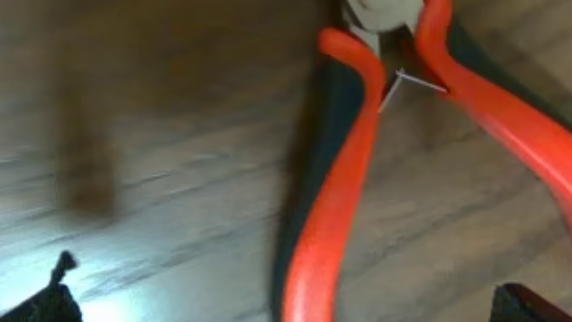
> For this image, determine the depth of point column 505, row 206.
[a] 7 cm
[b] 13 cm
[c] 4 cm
b
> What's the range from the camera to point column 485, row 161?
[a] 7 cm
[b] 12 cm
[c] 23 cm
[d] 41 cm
b
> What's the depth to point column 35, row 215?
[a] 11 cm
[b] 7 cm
a
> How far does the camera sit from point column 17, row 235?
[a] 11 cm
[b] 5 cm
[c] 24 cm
a
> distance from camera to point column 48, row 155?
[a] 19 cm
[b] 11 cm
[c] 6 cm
b
